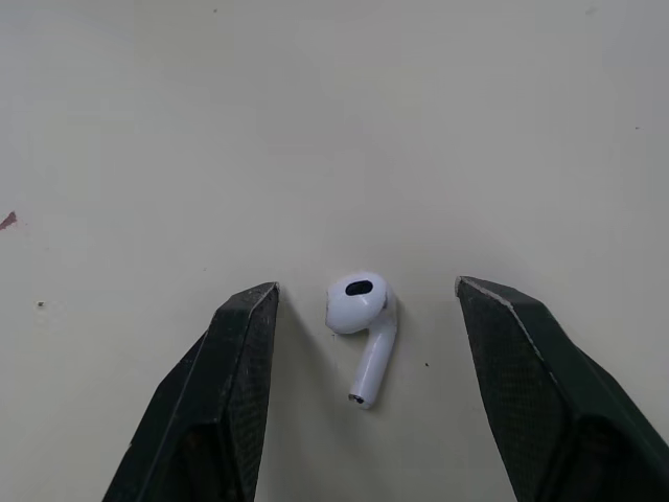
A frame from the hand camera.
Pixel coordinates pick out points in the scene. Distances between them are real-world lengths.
### how far the spot at pixel (262, 291) from the spot at pixel (518, 464)
2.4 inches

### How far into the scene is the spot at pixel (456, 273), counting from the camera?
4.4 inches

### Is the spot at pixel (326, 454) in front of the spot at pixel (544, 342), as seen from the camera? Answer yes or no.
no

### Please estimate how far the spot at pixel (544, 342) lies from the spot at pixel (494, 352).
0.6 inches

### Can you see whether the spot at pixel (269, 290) or the spot at pixel (518, 464) is farther from the camera?
the spot at pixel (269, 290)

### How far does the spot at pixel (494, 352) lie from the point of view of this shot?
3.1 inches

